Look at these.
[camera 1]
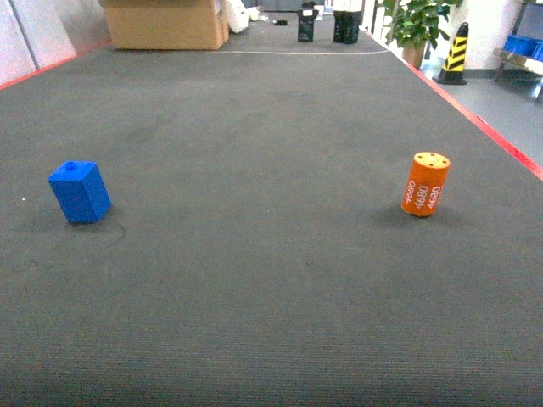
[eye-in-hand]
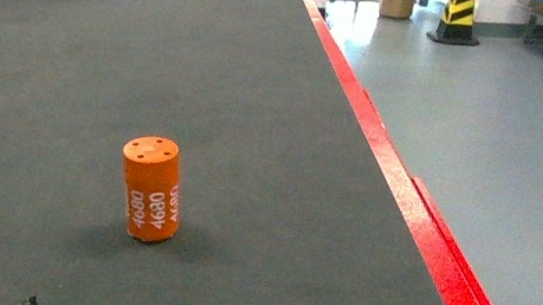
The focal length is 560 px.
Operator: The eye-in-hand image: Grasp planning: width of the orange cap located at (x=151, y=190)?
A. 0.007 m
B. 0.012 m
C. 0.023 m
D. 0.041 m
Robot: D.
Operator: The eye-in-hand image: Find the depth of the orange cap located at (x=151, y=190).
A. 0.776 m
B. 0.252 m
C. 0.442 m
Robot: C.
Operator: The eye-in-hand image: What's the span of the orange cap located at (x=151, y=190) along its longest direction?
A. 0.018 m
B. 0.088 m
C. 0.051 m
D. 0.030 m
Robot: B.
